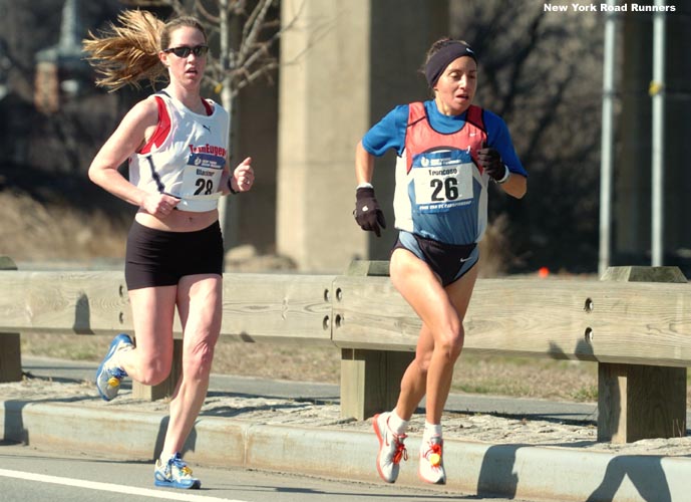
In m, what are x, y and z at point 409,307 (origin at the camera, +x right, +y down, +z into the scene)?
(0.33, 0.29, 14.87)

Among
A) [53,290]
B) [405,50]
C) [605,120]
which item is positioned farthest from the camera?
[405,50]

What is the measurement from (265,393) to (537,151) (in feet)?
191

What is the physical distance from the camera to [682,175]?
210ft

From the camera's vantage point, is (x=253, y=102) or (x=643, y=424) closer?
(x=643, y=424)

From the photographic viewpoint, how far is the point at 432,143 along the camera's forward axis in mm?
12781

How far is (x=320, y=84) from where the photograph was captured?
5162 centimetres

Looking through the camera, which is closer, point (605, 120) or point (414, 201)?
point (414, 201)

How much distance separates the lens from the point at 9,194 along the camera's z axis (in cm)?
7356

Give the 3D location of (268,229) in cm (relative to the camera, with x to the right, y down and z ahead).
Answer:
(-173, -48, 6519)

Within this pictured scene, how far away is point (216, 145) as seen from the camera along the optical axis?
13477 millimetres

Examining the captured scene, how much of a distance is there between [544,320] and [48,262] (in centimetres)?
4905

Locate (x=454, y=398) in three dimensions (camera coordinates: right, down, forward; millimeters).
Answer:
(731, 983, 19484)

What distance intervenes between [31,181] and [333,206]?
28954mm

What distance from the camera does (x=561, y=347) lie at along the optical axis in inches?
544

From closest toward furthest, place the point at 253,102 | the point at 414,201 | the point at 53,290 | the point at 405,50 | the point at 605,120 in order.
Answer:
the point at 414,201, the point at 53,290, the point at 605,120, the point at 405,50, the point at 253,102

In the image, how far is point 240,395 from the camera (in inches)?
730

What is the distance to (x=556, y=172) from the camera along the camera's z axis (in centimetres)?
7837

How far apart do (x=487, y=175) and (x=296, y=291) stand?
10.2 ft

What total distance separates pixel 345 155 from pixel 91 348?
24.4m

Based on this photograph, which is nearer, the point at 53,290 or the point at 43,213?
the point at 53,290

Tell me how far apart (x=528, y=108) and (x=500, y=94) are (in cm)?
231

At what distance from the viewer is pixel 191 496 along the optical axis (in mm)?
12914
